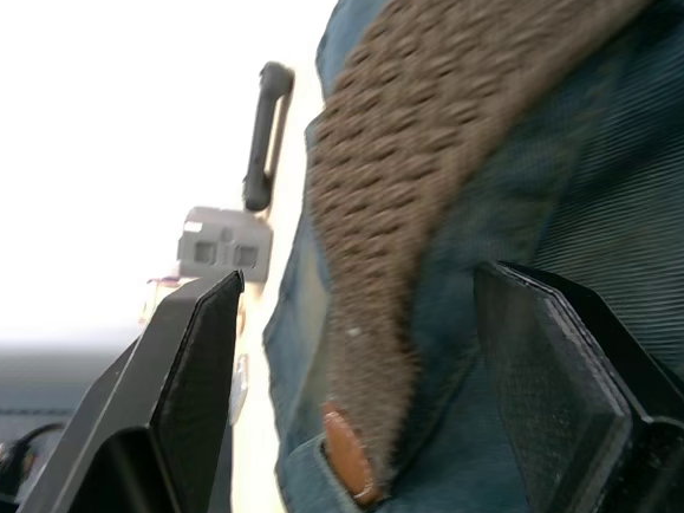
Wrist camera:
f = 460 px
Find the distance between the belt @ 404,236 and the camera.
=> The belt @ 404,236 sits about 9.0 cm away.
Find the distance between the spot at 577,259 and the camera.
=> The spot at 577,259 sits about 10.1 cm away.
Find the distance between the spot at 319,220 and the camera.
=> The spot at 319,220 sits about 11.0 cm away.
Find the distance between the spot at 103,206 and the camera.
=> The spot at 103,206 sits about 80.6 cm away.
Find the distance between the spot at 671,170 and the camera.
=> The spot at 671,170 sits about 8.5 cm away.
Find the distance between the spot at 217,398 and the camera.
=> The spot at 217,398 sits about 7.9 cm away.
